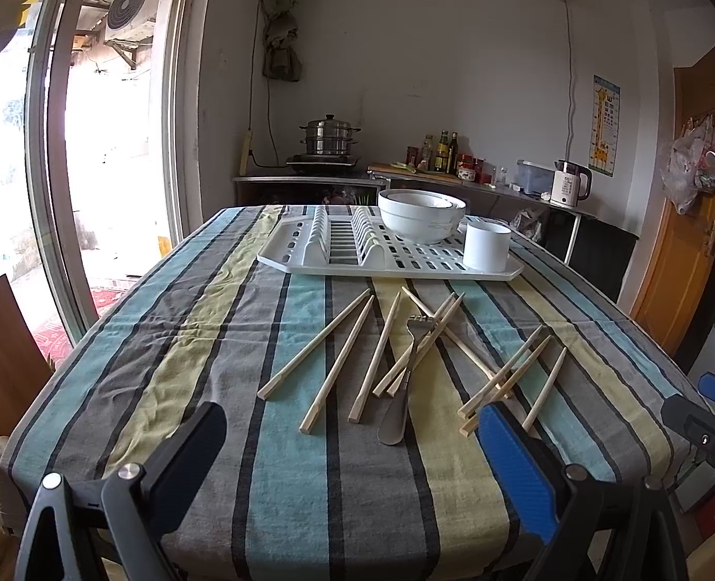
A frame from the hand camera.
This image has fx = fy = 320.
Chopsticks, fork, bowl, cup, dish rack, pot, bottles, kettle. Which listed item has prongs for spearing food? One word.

Fork

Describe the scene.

A table with a striped cloth stands in a kitchen, with chopsticks, a fork and a white dish rack on it. A bowl and a cup sit on the rack, and a counter with a pot, bottles and a kettle is behind. Dark gripper arms show at the bottom of the view.

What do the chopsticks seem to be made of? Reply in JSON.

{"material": "wood"}

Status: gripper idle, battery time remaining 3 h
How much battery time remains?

3 hours

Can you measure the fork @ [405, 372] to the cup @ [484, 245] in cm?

Around 25.8 centimeters, point to point.

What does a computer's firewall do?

It filters network traffic to block unwanted connections.

